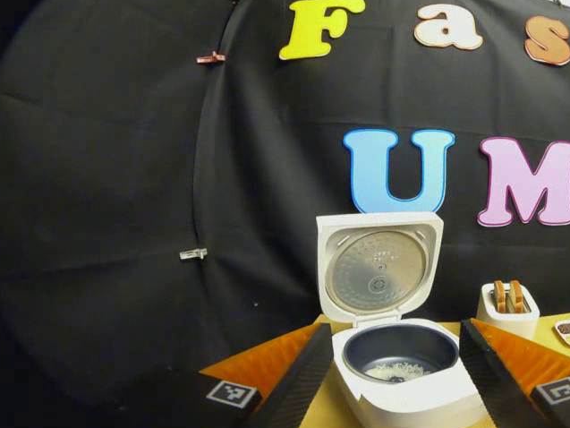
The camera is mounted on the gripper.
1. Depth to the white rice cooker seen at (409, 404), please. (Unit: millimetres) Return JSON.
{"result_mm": 257}
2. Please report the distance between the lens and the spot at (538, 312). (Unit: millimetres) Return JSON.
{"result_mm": 392}
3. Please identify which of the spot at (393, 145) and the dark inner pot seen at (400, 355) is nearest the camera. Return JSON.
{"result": "dark inner pot seen at (400, 355)"}
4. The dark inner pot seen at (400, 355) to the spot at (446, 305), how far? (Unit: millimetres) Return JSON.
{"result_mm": 369}
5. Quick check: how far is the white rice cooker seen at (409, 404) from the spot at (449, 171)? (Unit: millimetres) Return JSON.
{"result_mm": 697}
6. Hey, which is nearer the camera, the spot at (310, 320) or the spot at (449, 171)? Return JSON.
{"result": "spot at (449, 171)"}
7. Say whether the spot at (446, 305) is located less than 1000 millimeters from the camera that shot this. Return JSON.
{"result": true}
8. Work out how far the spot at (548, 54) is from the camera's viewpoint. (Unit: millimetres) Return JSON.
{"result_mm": 490}
